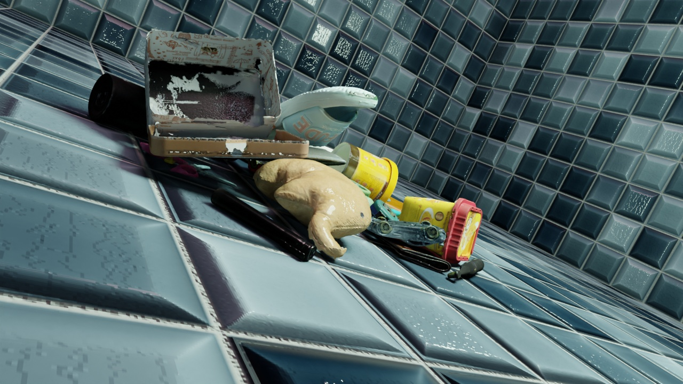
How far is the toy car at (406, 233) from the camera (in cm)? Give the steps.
Edge pixels: (366, 229), (446, 235)
Actual span ≈ 12.2 cm
Apparent span = √((446 - 366)² + (235 - 229)²) = 80 px
Focal length ≈ 490 px
Depth = focal length × actual span / apparent span = 490 × 12.2 / 80 = 74.7 cm
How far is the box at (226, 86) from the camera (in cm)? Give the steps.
Edge pixels: (148, 141), (308, 142)
Actual span ≈ 21.1 cm
Apparent span = √((308 - 148)² + (142 - 141)²) = 160 px
Depth = focal length × actual span / apparent span = 490 × 21.1 / 160 = 64.6 cm
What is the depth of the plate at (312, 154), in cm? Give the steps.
Edge pixels: (256, 159), (342, 164)
Actual span ≈ 13.6 cm
Apparent span = √((342 - 256)² + (164 - 159)²) = 86 px
Depth = focal length × actual span / apparent span = 490 × 13.6 / 86 = 77.5 cm
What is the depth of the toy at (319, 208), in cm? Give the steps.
Edge pixels: (262, 165), (345, 252)
Actual span ≈ 15.4 cm
Apparent span = √((345 - 262)² + (252 - 165)²) = 120 px
Depth = focal length × actual span / apparent span = 490 × 15.4 / 120 = 62.9 cm
